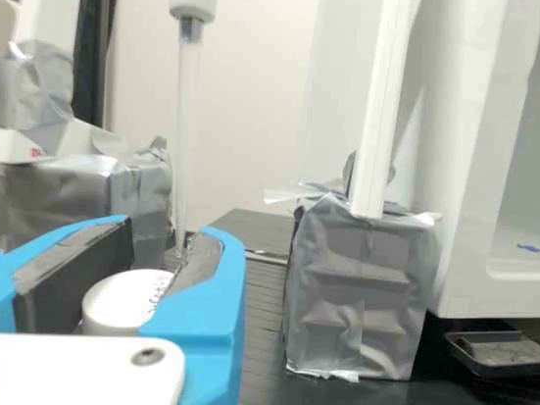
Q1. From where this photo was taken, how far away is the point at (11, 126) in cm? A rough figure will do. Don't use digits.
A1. Thirty-two centimetres.

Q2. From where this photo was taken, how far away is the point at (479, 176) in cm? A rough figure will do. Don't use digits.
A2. Twenty-nine centimetres.

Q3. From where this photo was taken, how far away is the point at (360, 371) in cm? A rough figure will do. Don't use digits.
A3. Twenty-nine centimetres.

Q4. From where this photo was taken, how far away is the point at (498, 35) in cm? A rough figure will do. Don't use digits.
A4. Twenty-seven centimetres.

